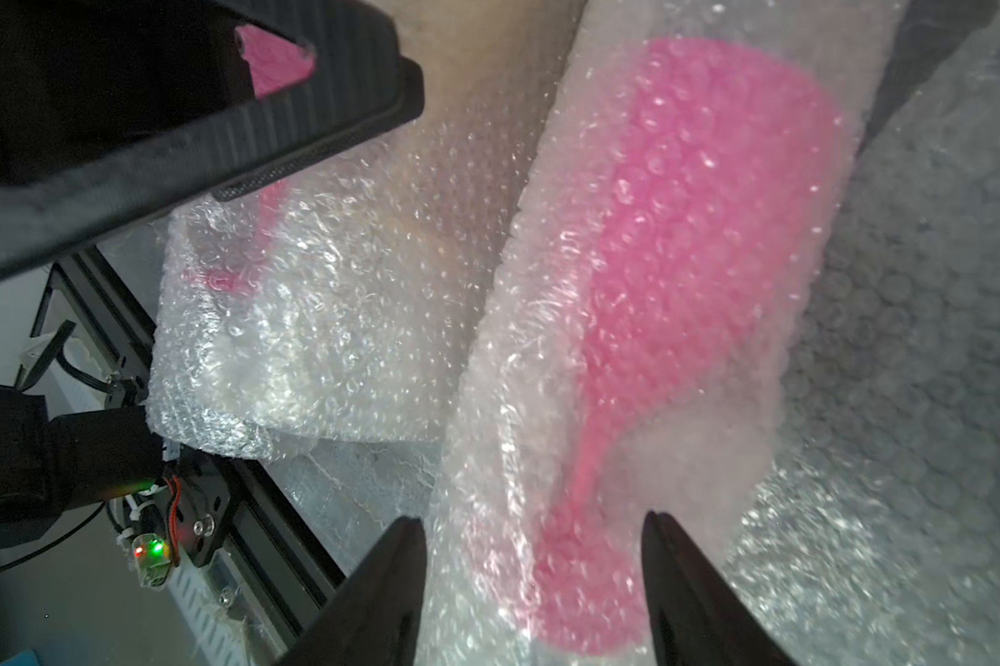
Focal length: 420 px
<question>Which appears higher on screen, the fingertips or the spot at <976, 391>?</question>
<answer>The spot at <976, 391>.</answer>
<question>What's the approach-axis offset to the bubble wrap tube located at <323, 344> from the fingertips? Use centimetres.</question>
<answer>8.0</answer>
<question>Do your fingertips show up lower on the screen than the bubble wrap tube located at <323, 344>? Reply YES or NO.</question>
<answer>YES.</answer>
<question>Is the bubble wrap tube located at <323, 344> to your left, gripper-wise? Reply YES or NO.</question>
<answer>YES.</answer>
